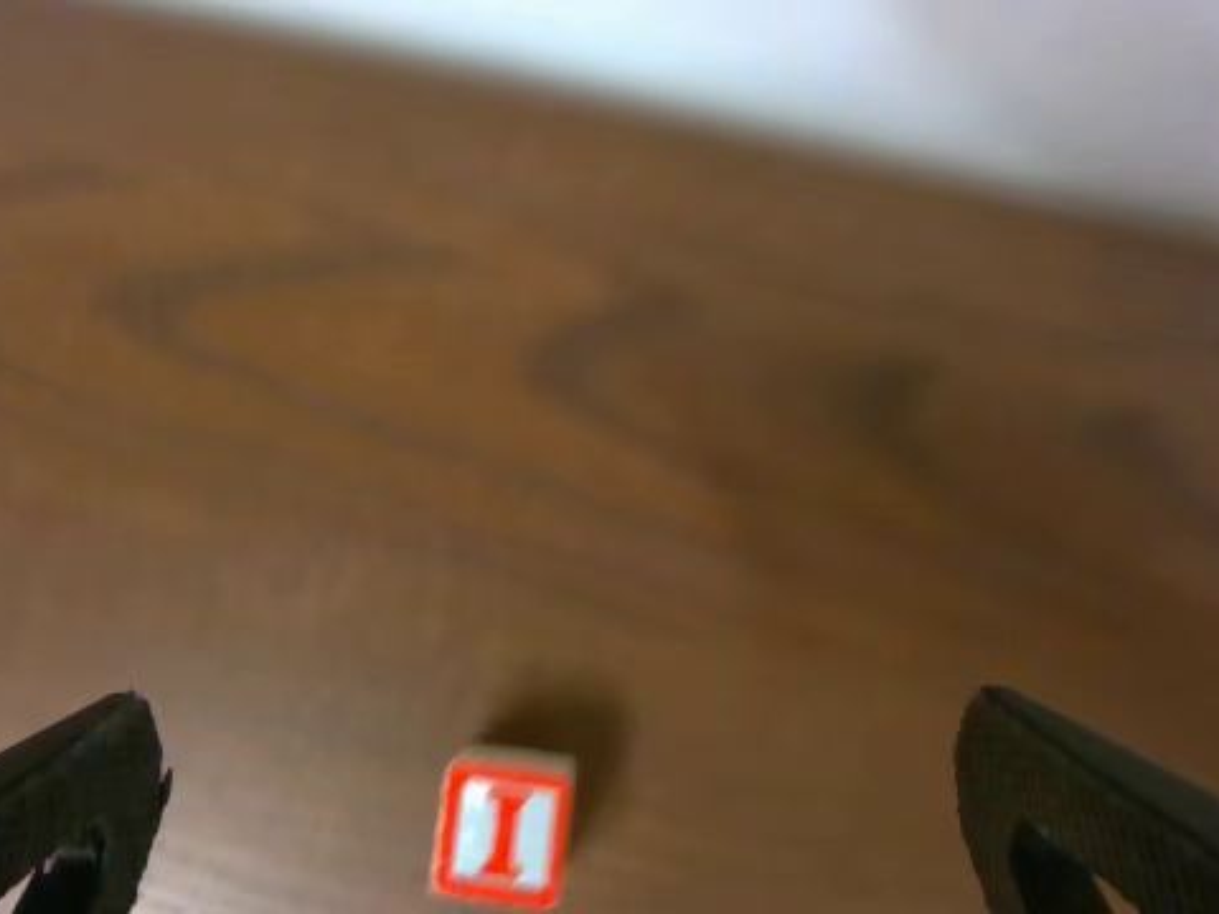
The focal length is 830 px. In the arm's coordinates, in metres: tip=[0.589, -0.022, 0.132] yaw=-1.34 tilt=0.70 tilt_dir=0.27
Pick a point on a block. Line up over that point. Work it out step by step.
Block: at (511, 785)
Where the gripper would land: (564, 710)
Offset right in the image ~ -0.012 m
Offset up in the image ~ -0.017 m
Image right, in the arm's axes = (cos(yaw), sin(yaw)) = (cos(-1.34), sin(-1.34)) = (0.229, -0.973)
Image up, in the arm's axes = (-sin(yaw), cos(yaw)) = (0.973, 0.229)
Move = offset right * image right + offset up * image up = -0.012 * (0.229, -0.973) + (-0.017) * (0.973, 0.229) = (-0.019, 0.008) m
Goal = tip + move = (0.589, -0.022) + (-0.019, 0.008) = (0.570, -0.014) m
Length of the move = sqrt((-0.019)**2 + 0.008**2) = 0.021 m
Lined up before moving (within 0.02 m)? 0.021 >= 0.02, so no
